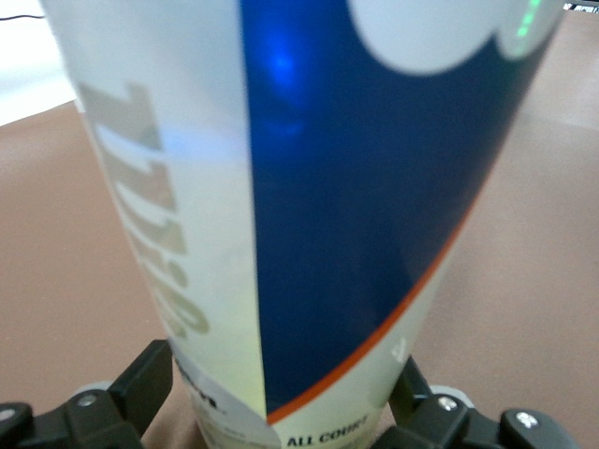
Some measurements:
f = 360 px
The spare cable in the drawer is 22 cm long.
Query: Which is at a greater distance from the camera, point column 5, row 155 or the can at column 309, row 206?
Result: point column 5, row 155
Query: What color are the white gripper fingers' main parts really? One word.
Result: Black
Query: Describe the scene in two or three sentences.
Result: A tapered container in white and dark blue, with an orange-red stripe, fills the middle of the view. Black gripper fingers sit on either side of its lower end. Behind it is a plain brown surface, with a bright white area at the upper left.
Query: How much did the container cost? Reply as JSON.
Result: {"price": null, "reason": "can't tell from the photo"}
Query: Distance from camera to point column 248, row 181: does it exceed 40 mm? Answer yes or no.
Result: yes
Query: Can you tell me which is farther away, point column 277, row 246 or point column 109, row 288?
Result: point column 109, row 288
Query: Give the depth of point column 318, row 399 relative to the camera.
Result: 91 mm
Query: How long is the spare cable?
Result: 22 cm
